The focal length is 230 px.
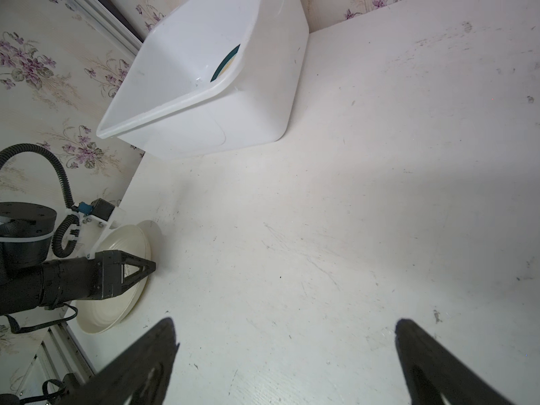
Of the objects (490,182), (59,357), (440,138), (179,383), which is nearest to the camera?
(490,182)

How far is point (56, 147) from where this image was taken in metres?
0.614

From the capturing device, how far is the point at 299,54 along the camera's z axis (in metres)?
0.403

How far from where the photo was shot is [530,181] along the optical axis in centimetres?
19.2

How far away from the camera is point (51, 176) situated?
0.610 meters

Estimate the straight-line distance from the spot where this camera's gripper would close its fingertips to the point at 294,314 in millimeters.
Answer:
188

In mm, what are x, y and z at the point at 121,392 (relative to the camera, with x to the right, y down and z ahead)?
(-43, 51, 69)

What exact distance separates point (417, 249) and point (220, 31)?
0.593 metres

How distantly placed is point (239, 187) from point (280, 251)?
0.474ft

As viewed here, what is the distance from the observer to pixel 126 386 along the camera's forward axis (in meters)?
0.070

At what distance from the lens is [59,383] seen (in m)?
0.461

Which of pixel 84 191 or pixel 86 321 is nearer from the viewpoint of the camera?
pixel 86 321

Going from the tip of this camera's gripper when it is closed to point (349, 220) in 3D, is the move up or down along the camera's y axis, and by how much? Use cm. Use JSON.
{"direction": "up", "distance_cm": 2.9}

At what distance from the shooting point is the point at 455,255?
0.666 ft

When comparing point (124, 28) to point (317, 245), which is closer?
point (317, 245)

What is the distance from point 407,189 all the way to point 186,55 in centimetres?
64.5

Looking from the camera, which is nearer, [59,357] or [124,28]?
[59,357]

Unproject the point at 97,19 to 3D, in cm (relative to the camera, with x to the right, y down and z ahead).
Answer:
(-46.3, -46.1, 63.3)

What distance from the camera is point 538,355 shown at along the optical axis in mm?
156

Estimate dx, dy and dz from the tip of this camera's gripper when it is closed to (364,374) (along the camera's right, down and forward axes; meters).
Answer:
(0.084, 0.100, 0.115)

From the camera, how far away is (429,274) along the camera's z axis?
0.209 meters

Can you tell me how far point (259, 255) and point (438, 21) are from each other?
39.7 centimetres

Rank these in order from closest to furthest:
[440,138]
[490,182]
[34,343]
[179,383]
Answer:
[490,182] < [440,138] < [179,383] < [34,343]

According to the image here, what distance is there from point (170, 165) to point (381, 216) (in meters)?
0.511

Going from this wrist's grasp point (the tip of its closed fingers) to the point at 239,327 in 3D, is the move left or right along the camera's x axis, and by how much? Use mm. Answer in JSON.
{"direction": "left", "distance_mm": 45}

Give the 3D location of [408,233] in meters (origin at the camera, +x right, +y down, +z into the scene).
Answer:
(0.145, 0.030, 0.232)

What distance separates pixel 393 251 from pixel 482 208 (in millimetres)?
87
